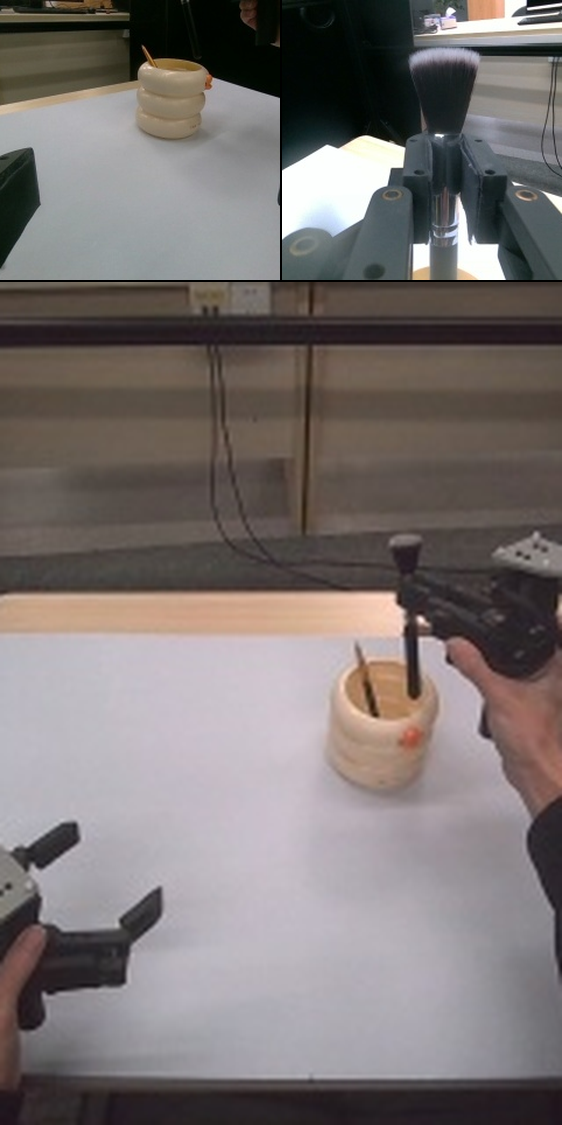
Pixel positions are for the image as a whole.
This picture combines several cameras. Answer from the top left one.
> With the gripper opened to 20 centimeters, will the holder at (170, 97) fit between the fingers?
yes
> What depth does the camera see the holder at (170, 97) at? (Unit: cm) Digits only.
34.1
